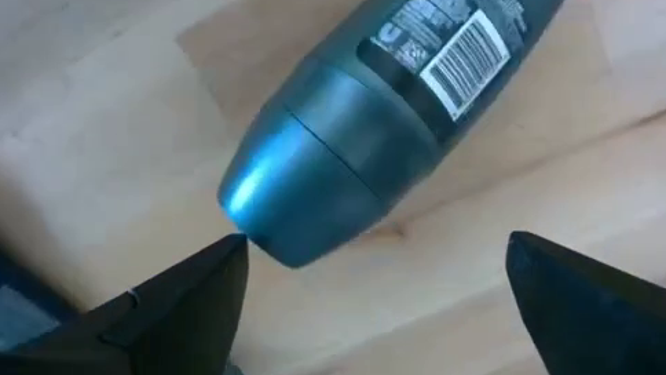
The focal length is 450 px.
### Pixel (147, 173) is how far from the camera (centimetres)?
15.0

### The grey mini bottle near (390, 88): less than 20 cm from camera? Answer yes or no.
yes

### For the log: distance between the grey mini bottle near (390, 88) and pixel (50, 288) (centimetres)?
14.8

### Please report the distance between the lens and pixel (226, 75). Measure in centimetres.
13.6

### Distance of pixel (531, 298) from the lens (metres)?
0.095

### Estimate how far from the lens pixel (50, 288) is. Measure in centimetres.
16.7

